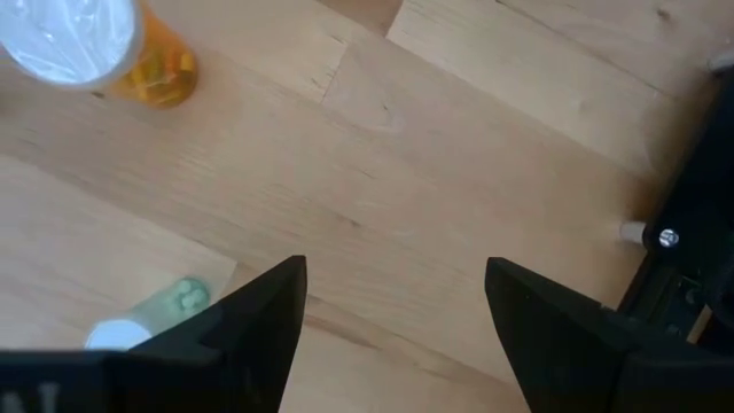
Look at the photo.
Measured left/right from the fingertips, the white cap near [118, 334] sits 10.4 cm to the left.
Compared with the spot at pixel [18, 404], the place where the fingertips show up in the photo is higher.
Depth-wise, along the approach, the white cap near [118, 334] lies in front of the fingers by 1.7 cm.
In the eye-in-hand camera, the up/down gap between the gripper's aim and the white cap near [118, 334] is 3.8 cm down.
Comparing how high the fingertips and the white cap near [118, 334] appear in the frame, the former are higher.
